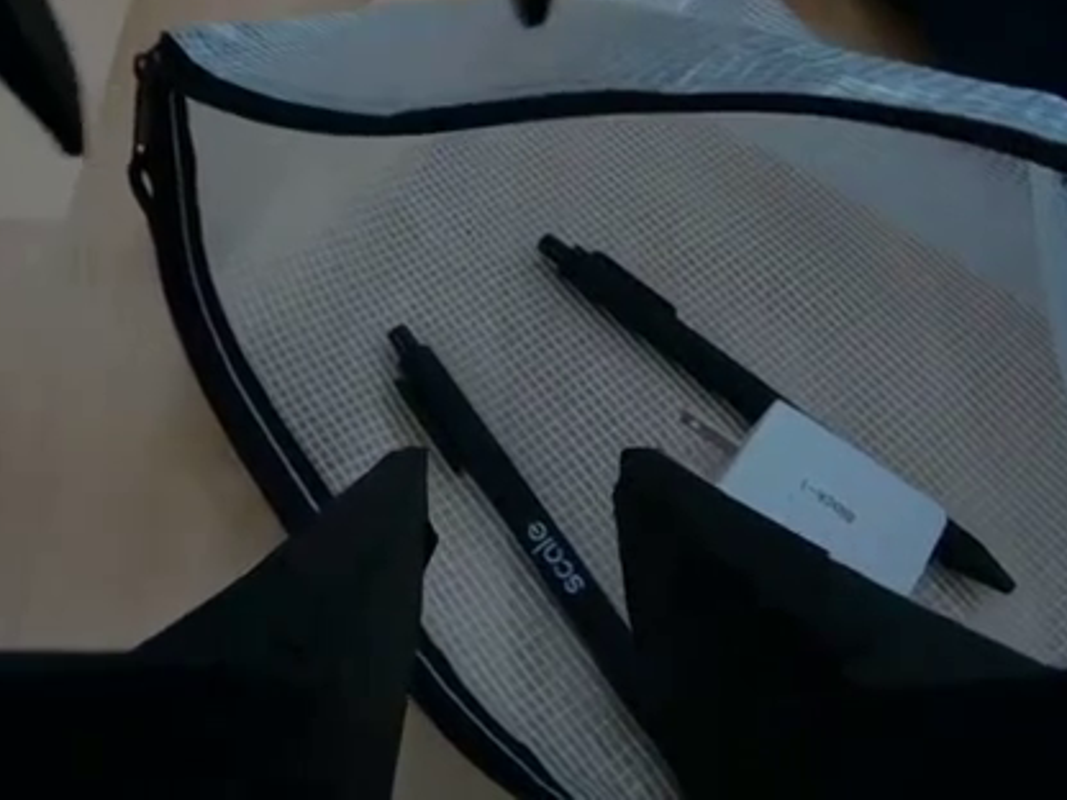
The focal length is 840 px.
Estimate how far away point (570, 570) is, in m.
0.20
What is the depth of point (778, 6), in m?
0.31
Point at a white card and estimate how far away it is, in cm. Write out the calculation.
Location: (804, 478)
Endpoints: (747, 442), (930, 556)
Apparent size = √((930 - 747)² + (556 - 442)²) = 216 px
Physical size ≈ 5.0 cm
Depth = focal length × physical size / apparent size = 840 × 5.0 / 216 = 19.4 cm
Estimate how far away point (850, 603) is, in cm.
6.5
